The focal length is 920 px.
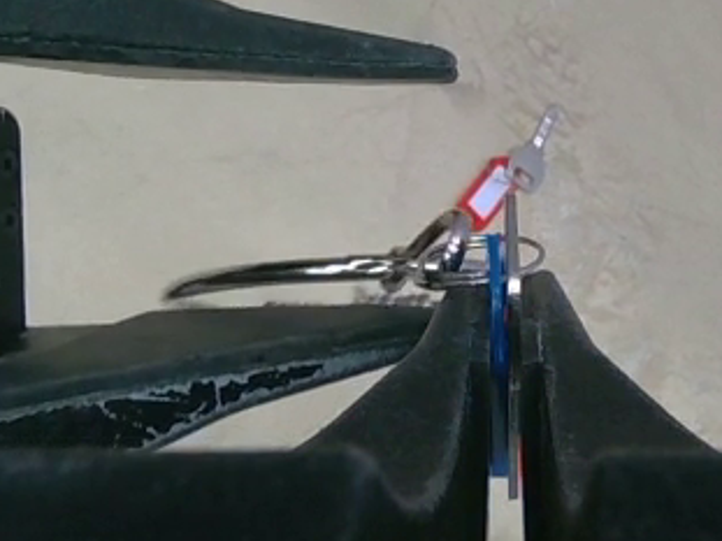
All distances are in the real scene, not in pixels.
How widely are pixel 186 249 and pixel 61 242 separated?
0.056 meters

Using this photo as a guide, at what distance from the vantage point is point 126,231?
0.454m

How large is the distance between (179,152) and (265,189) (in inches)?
1.77

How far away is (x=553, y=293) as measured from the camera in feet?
0.420

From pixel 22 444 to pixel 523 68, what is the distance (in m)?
0.431

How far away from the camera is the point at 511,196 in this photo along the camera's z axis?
1.640 ft

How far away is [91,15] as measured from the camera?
12.0 cm

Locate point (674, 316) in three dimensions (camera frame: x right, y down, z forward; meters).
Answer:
(0.196, 0.030, 0.554)

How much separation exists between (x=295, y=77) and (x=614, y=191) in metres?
0.428

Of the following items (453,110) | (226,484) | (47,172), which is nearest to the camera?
(226,484)

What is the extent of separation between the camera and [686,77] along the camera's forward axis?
0.545m

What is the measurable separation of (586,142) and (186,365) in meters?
0.431

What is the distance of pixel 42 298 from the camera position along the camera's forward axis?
44.7 cm

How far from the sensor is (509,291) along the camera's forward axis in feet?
0.422

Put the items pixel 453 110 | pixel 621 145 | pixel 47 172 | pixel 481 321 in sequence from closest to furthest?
pixel 481 321
pixel 47 172
pixel 453 110
pixel 621 145

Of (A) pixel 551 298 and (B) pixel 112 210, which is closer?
(A) pixel 551 298

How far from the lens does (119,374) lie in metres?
0.130

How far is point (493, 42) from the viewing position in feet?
1.653

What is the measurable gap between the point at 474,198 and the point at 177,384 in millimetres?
385

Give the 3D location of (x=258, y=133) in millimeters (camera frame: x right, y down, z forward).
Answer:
(-50, -69, 469)

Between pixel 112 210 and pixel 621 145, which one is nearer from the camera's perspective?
pixel 112 210

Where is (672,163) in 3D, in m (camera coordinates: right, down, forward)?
(0.193, -0.066, 0.546)

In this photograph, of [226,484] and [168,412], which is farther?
[168,412]
